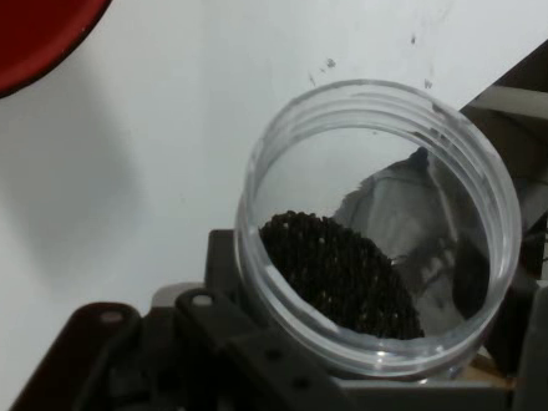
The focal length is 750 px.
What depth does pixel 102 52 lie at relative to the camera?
33.4cm

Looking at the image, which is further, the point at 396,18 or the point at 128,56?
the point at 396,18

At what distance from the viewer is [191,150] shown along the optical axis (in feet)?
1.295

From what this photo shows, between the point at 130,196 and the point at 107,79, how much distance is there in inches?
2.43

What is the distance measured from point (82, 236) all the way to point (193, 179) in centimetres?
7.4

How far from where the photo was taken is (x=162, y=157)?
1.248 feet

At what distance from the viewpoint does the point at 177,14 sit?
0.362 m

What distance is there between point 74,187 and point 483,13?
40.4cm

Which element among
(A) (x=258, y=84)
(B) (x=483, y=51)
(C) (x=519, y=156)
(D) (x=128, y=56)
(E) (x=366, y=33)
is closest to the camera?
(D) (x=128, y=56)

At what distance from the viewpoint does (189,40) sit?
0.373m

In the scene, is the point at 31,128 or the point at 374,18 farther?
the point at 374,18

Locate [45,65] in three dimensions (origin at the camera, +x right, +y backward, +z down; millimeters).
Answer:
(-75, -242, -46)

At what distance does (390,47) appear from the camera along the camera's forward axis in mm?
521

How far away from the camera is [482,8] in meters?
0.610

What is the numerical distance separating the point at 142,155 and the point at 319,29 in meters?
0.148

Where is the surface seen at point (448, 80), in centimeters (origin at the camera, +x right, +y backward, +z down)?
(13.7, -60.1, -9.9)

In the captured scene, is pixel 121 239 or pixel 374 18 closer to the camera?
pixel 121 239

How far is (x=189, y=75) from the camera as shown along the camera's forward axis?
1.246ft

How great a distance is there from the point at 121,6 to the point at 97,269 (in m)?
0.127

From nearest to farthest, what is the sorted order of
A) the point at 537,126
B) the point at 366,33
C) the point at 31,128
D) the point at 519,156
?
1. the point at 31,128
2. the point at 366,33
3. the point at 537,126
4. the point at 519,156

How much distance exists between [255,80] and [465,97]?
269mm

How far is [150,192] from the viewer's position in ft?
1.247

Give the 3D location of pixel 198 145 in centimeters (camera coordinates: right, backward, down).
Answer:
(-4.0, -39.9, -3.2)
